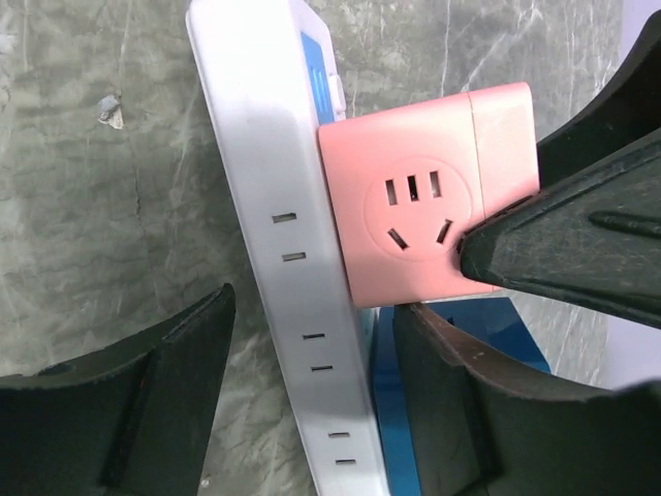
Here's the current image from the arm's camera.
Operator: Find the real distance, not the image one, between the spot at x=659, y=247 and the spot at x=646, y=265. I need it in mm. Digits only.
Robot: 5
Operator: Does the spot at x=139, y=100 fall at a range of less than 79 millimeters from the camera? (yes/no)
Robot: No.
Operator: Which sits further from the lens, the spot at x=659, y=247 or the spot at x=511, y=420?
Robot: spot at x=659, y=247
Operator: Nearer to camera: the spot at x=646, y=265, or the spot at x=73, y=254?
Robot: spot at x=646, y=265
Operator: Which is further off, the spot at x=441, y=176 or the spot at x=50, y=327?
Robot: spot at x=50, y=327
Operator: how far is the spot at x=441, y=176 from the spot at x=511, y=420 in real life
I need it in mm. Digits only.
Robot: 72
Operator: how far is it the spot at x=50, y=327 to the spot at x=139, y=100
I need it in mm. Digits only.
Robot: 87
